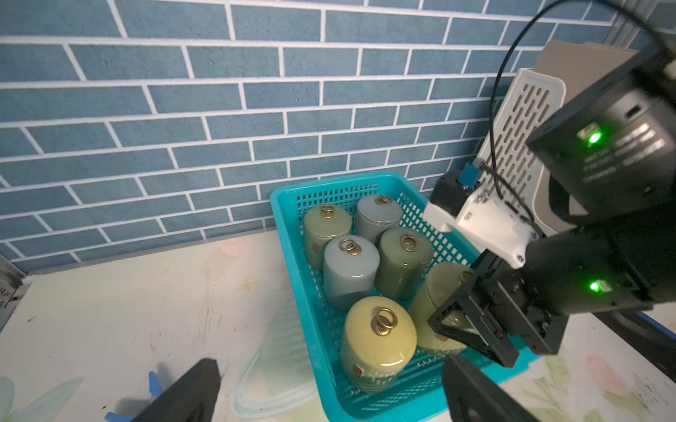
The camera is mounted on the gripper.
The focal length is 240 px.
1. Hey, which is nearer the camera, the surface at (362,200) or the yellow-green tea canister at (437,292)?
The yellow-green tea canister at (437,292).
